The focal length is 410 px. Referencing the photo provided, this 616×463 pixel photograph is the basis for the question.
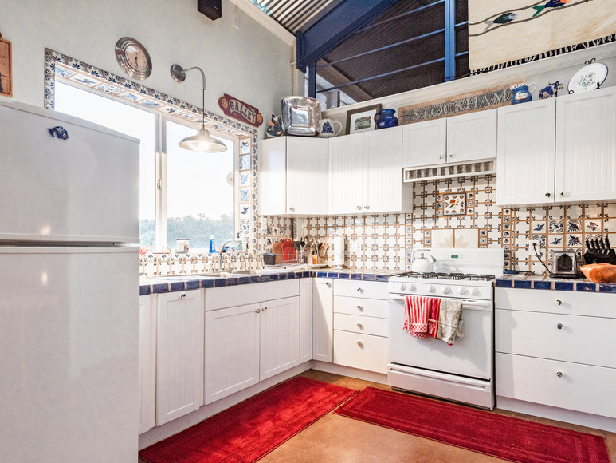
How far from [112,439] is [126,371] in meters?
0.27

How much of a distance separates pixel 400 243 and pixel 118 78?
262cm

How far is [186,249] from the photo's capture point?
3.16 metres

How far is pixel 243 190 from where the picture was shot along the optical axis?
3895 mm

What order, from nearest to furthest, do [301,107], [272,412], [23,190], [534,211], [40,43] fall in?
[23,190] < [40,43] < [272,412] < [534,211] < [301,107]

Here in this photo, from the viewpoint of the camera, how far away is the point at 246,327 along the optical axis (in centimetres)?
286

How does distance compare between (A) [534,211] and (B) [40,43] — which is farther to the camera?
(A) [534,211]

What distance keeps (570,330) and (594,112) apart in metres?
1.46

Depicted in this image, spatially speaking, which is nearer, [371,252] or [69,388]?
[69,388]

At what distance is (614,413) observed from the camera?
7.74 ft

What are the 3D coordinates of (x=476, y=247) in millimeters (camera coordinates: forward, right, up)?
(3386, 1404, -133)

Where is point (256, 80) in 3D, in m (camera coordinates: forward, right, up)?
(3.92, -0.49, 1.43)

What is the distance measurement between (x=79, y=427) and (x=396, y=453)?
1567mm

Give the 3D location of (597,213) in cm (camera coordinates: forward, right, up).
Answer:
(296, 211, 13)

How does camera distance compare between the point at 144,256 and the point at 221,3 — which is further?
the point at 221,3

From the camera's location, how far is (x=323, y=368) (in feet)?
11.8

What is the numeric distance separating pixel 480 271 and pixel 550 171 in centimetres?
90

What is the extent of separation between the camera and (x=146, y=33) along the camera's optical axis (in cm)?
288

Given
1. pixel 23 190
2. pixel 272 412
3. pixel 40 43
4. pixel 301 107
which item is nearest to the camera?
pixel 23 190

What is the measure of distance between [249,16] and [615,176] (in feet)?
10.7

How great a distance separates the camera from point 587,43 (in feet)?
9.80

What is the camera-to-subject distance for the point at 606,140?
269 cm

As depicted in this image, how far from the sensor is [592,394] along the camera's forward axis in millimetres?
2423
